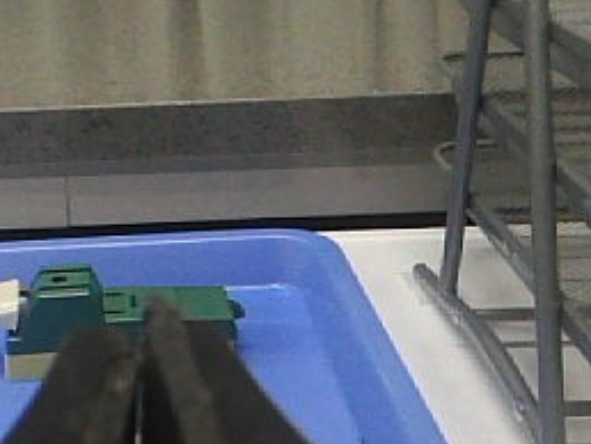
<question>Taking the surface at <296, 406> as the reference, how far behind it is the surface at <434, 138> in depth in cm?</question>
<answer>about 21.0 centimetres</answer>
<question>So how far away from us is the surface at <163, 129> in this picture in cm?</question>
<answer>about 73.9 centimetres</answer>
<question>depth of the surface at <351, 294>
Give it in cm.</question>
<answer>about 61.4 centimetres</answer>
<question>What distance is there between the surface at <163, 129> and the surface at <296, 406> in cm?</question>
<answer>about 25.2 centimetres</answer>
<question>which is nearer, the surface at <324, 241> or the surface at <463, 401></question>
<answer>the surface at <463, 401></answer>
<question>camera to the surface at <67, 419> distance pls
Give it in cm.</question>
<answer>about 9.8 centimetres</answer>
<question>Compute the norm of the vector from the surface at <67, 419> to the surface at <351, 294>. Give it in cm.</question>
<answer>about 51.9 centimetres</answer>
<question>What's the straight distance from the surface at <434, 138> over to the surface at <324, 241> in cm?</question>
<answer>about 13.2 centimetres</answer>
